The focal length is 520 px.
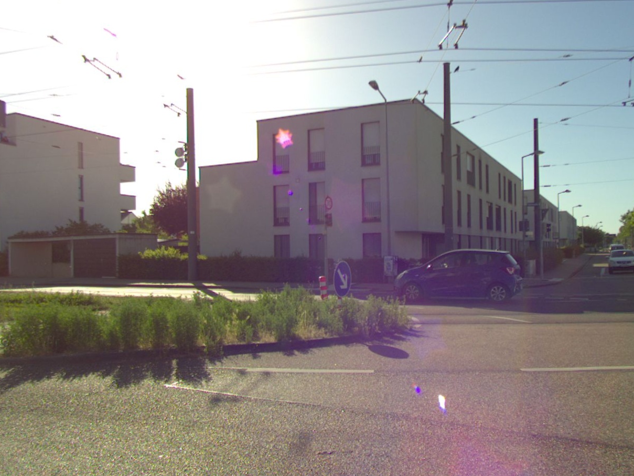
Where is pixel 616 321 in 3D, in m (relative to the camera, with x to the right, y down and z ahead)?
(6.08, 1.66, 10.53)

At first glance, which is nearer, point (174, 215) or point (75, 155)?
point (174, 215)

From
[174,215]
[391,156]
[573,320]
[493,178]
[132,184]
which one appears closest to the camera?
[573,320]

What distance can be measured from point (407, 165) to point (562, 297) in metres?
12.2

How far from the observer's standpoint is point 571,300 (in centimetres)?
1500

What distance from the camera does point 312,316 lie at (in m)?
8.79

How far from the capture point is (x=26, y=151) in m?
42.6

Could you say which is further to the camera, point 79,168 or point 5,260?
point 79,168

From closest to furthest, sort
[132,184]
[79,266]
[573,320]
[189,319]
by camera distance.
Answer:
[189,319]
[573,320]
[79,266]
[132,184]

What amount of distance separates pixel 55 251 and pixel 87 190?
9809 mm

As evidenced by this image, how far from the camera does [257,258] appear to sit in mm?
30644

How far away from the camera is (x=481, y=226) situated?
133 feet

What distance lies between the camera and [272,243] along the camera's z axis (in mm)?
30267

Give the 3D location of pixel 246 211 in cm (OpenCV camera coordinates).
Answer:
(-414, -150, 3098)

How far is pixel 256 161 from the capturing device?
30.8 m

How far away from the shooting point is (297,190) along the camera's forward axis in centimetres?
2956

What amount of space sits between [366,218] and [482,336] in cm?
1958

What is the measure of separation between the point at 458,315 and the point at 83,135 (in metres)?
44.4

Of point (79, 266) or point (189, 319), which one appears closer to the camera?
point (189, 319)

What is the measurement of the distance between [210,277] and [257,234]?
4462 millimetres

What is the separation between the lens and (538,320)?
1104cm

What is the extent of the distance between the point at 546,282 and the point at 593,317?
7.54 feet

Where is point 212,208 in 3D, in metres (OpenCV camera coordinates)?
(-6.39, -1.75, 32.05)
